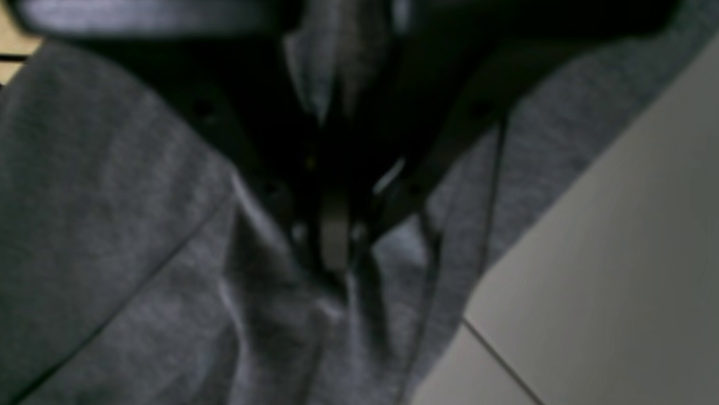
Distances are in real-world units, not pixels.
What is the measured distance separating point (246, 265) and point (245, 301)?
0.040 ft

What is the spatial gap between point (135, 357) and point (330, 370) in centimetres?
7.3

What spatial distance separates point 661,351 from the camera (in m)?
0.111

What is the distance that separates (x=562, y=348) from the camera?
0.115 m

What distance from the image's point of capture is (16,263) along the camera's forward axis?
141 mm

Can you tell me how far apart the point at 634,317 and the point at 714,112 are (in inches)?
2.54

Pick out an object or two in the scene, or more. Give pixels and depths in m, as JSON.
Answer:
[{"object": "T-shirt", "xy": [74, 230], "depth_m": 0.139}]

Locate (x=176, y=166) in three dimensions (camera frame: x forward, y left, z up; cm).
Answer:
(13.4, 7.1, 1.4)

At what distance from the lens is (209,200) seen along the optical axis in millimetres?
131

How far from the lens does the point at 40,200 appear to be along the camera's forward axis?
0.461ft

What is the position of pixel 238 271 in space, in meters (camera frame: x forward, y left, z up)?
(0.123, 0.043, -0.025)

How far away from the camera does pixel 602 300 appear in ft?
0.373

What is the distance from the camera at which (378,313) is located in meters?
0.118

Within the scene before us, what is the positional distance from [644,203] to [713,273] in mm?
27

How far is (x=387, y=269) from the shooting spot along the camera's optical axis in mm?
120
